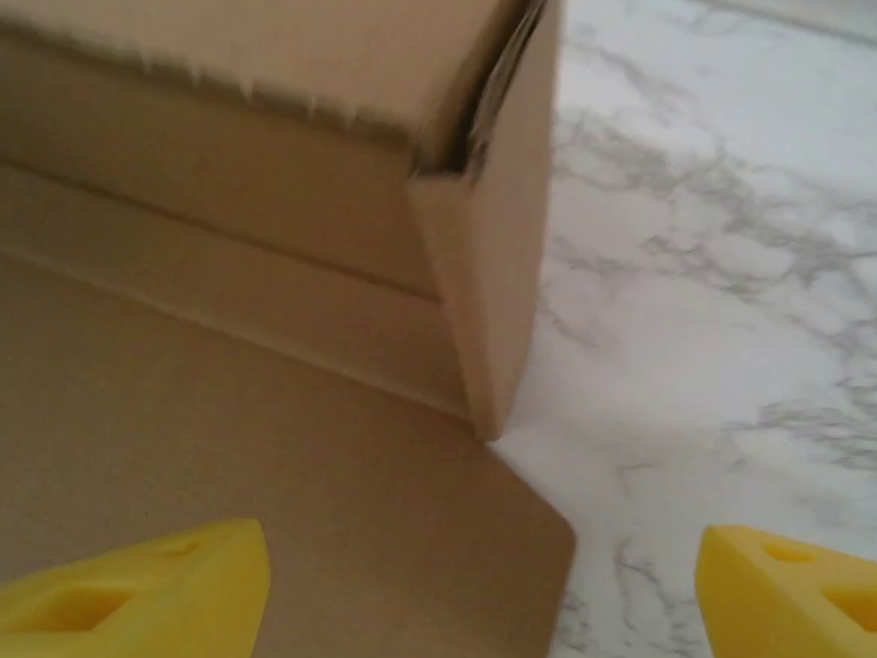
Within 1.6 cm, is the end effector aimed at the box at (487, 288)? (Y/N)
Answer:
N
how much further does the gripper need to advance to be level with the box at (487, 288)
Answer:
4 cm
